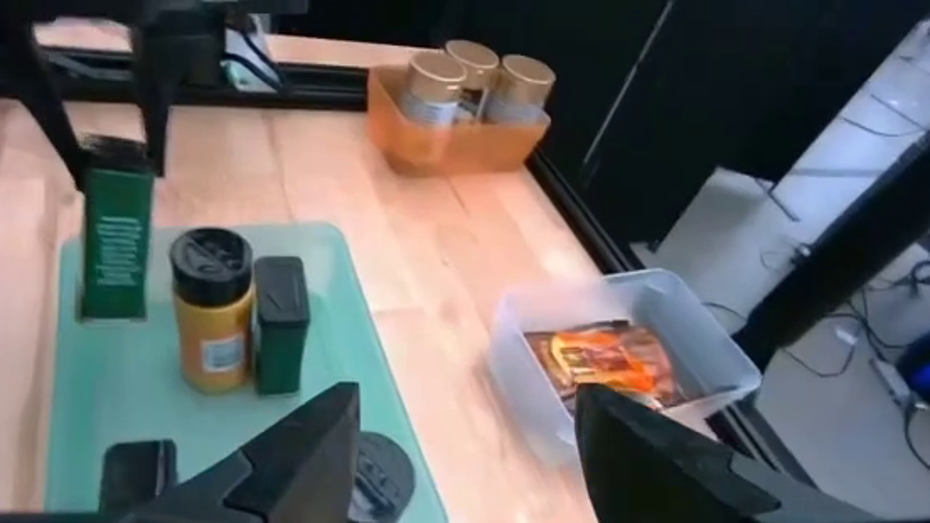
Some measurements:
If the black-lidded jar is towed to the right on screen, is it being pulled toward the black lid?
No

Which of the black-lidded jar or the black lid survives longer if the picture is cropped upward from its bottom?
The black lid

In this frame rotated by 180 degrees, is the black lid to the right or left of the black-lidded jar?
Right

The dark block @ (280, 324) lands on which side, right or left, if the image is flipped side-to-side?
Right

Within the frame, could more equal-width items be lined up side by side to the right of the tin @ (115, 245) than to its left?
Yes

